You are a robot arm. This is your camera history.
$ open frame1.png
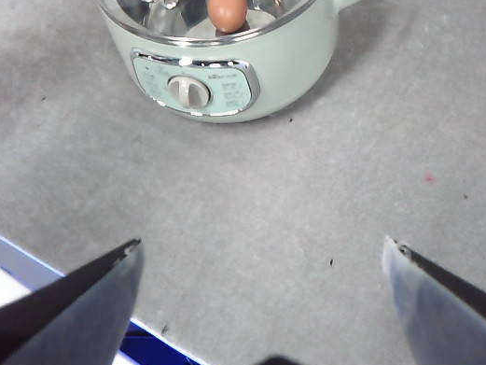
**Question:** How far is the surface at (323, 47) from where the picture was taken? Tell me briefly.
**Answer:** About 16 inches from the camera.

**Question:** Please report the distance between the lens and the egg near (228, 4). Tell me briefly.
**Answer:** Approximately 17 inches.

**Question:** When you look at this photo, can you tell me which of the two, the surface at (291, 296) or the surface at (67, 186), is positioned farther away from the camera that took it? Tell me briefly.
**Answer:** The surface at (67, 186) is further away.

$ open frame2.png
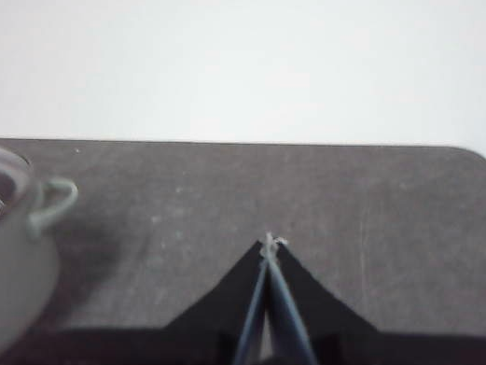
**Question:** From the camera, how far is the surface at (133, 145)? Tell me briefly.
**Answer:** Close to 32 inches.

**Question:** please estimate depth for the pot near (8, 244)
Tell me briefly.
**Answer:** About 14 inches.

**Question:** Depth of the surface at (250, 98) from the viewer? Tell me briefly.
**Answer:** 30 inches from the camera.

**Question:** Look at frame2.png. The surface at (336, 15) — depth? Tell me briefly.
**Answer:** It's about 27 inches away.

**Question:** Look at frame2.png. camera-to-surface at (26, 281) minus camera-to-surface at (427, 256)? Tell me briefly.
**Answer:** Just about -5 inches.

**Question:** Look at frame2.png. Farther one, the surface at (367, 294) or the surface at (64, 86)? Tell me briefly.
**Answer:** The farther one is the surface at (64, 86).

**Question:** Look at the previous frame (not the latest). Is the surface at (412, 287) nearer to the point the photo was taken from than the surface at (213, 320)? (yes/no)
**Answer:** yes

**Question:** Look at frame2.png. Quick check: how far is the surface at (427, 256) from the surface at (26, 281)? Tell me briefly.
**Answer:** About 17 inches, straight-line.

